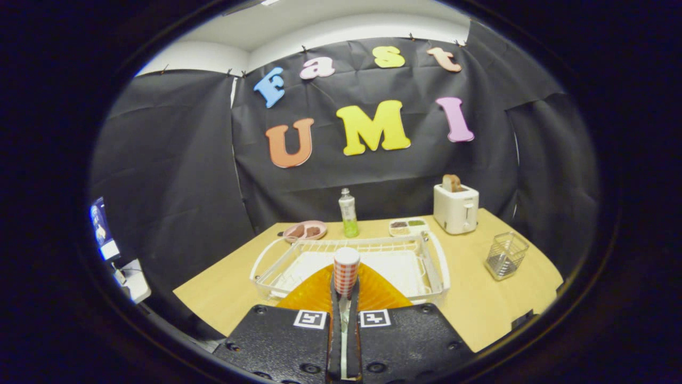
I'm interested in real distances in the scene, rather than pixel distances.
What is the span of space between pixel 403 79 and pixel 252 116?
0.932m

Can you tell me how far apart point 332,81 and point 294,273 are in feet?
3.421

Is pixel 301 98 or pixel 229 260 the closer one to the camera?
pixel 229 260

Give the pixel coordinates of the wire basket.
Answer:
(506, 256)

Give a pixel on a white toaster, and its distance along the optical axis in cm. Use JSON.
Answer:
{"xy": [455, 209], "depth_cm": 50.2}

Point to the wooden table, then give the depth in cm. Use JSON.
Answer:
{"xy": [224, 278], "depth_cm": 39.6}

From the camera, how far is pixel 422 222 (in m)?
0.680

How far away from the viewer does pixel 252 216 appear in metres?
0.971

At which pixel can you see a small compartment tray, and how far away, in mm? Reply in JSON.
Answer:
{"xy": [408, 226], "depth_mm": 659}

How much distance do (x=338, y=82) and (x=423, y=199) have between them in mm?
858

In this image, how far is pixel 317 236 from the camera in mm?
661

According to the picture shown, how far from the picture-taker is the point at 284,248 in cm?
61.4

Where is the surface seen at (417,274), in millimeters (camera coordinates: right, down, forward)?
(177, 222, 355)

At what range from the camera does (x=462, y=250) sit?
0.407m

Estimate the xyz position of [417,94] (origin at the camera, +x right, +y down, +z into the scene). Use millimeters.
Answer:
(376, -614, 688)

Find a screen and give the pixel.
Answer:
(101, 226)

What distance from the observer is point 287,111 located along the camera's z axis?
82.8 cm

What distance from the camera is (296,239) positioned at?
650 millimetres

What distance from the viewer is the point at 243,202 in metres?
0.943

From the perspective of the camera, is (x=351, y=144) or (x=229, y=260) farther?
(x=351, y=144)

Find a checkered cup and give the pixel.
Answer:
(346, 269)

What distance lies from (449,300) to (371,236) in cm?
43.4

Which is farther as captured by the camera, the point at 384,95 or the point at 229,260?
the point at 384,95
